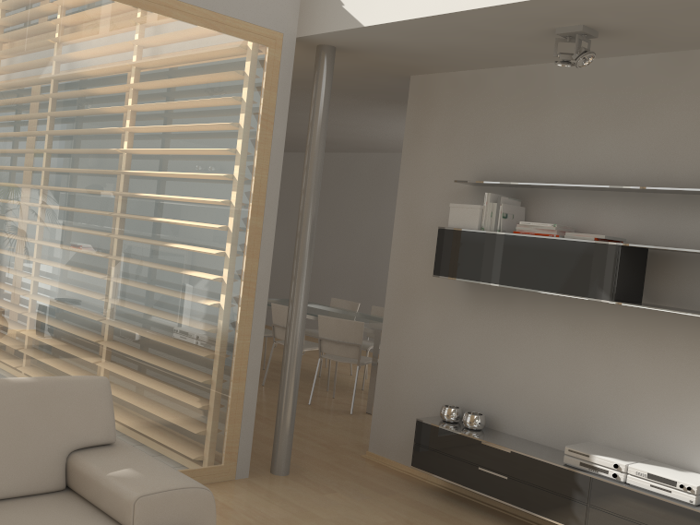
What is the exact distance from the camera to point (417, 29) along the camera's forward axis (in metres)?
4.47

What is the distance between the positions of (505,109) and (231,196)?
5.92ft

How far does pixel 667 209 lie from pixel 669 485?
4.60 feet

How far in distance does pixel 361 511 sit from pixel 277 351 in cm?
557

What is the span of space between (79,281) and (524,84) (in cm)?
288

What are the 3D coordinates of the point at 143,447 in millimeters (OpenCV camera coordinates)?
(-1141, 1018, 4473)

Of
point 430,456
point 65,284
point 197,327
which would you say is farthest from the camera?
point 430,456

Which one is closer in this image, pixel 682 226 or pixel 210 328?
pixel 682 226

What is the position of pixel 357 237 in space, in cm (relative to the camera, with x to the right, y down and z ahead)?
(10, -35, 1140)

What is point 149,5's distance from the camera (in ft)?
13.8

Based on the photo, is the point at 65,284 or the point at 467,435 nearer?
the point at 65,284

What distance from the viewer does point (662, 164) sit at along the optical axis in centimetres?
442

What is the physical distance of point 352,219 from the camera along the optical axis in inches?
452

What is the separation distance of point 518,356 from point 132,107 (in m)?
2.67

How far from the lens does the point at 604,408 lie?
4.58 meters

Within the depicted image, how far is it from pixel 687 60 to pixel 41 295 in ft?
11.6

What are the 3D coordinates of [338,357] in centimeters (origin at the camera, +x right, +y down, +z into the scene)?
(-11, 86, 739)

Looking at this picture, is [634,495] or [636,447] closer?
[634,495]

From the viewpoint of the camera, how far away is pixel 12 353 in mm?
3904

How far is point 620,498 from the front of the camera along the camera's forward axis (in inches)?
164

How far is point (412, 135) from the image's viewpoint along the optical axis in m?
5.69

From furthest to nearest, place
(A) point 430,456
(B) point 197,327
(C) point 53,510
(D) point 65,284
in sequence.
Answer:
(A) point 430,456 → (B) point 197,327 → (D) point 65,284 → (C) point 53,510

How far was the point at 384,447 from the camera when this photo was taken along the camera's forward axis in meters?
5.72
